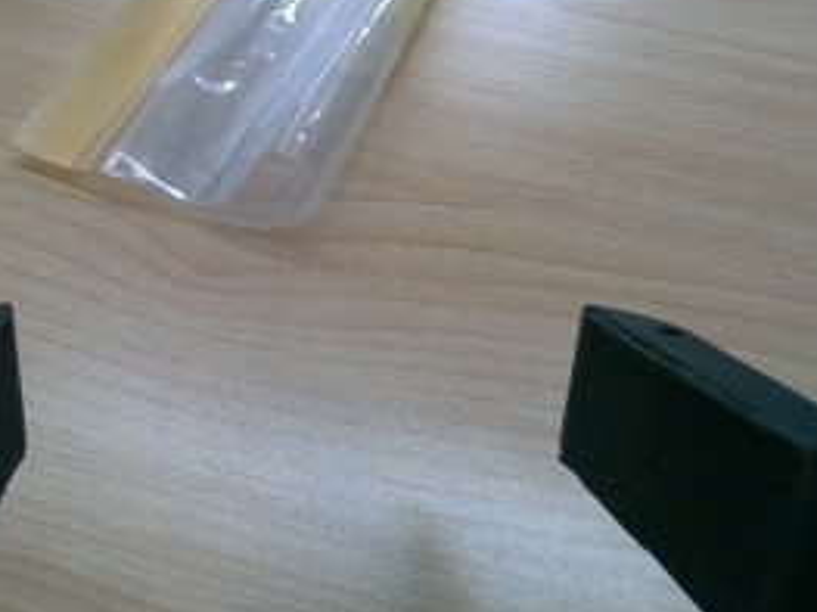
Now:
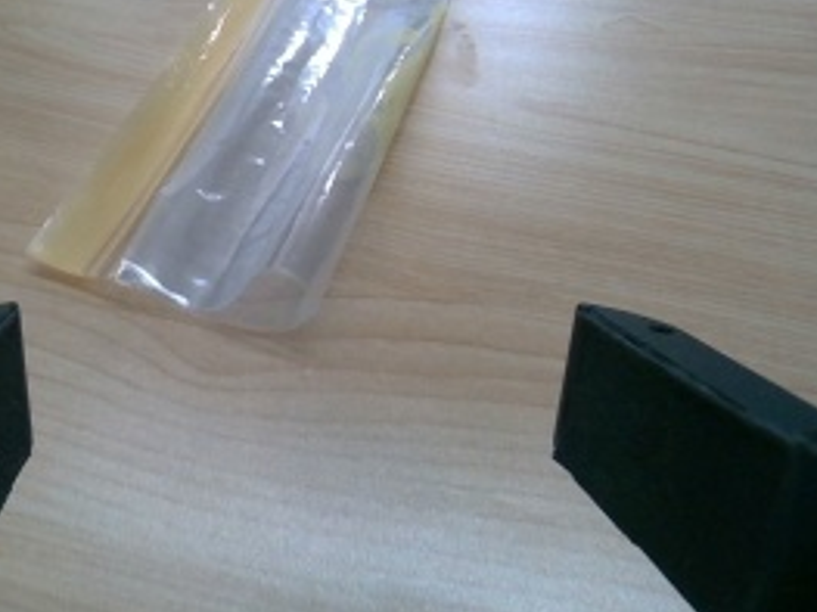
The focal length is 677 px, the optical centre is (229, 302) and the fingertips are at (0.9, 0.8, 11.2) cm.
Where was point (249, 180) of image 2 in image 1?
[254, 73]
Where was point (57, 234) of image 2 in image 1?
[45, 126]
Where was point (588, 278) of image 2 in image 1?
[620, 185]
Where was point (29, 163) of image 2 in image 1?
[17, 51]
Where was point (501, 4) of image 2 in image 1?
out of view
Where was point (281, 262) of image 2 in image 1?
[284, 158]
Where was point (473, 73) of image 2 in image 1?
out of view
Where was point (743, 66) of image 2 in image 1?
out of view
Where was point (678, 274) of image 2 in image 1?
[719, 185]
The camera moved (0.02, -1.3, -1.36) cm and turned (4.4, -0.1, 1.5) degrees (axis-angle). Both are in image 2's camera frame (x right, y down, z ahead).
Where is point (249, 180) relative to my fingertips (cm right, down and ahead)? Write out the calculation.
Same point in image 1: (254, 73)
Lens distortion: small
Without the rotation = (254, 73) rotated by (-4.4, 0.1, -1.5) degrees = (249, 129)
Parallax in y = 129 − 180 = -51 px
Pixels from centre = 129 − 302 = -173 px
Depth = (focal length × move down − pixels from centre × move ahead) ÷ parallax = (677 × (-1.3) − (-173) × (-1.36)) ÷ (-51) = (-880.1 − 235.28) ÷ (-51) = -1115.38 ÷ (-51) = 21.9 cm
Right of the camera = (x − centre x) × depth ÷ focal length = (249 − 229) × 21.9 ÷ 677 = 0.6 cm
Down from the camera = (y − centre y) × depth ÷ focal length = (180 − 302) × 21.9 ÷ 677 = -3.9 cm
From the fingertips = (right, down, depth) − fingertips = (0.6, -3.9, 21.9) − (0.9, 0.8, 11.2) = (-0.3, -4.7, 10.7) cm
Would the fingertips close on that exact spot? no
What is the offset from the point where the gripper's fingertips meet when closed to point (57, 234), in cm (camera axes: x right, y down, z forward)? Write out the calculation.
Same point in image 1: (45, 126)
Lens distortion: small
Without the rotation = (45, 126) rotated by (-4.4, 0.1, -1.5) degrees = (45, 185)
Parallax in y = 185 − 234 = -49 px
Pixels from centre = 185 − 302 = -117 px
Depth = (focal length × move down − pixels from centre × move ahead) ÷ parallax = (677 × (-1.3) − (-117) × (-1.36)) ÷ (-49) = (-880.1 − 159.12) ÷ (-49) = -1039.22 ÷ (-49) = 21.2 cm
Right of the camera = (x − centre x) × depth ÷ focal length = (57 − 229) × 21.2 ÷ 677 = -5.4 cm
Down from the camera = (y − centre y) × depth ÷ focal length = (234 − 302) × 21.2 ÷ 677 = -2.1 cm
From the fingertips = (right, down, depth) − fingertips = (-5.4, -2.1, 21.2) − (0.9, 0.8, 11.2) = (-6.3, -2.9, 10.0) cm
Would the fingertips close on that exact spot? no
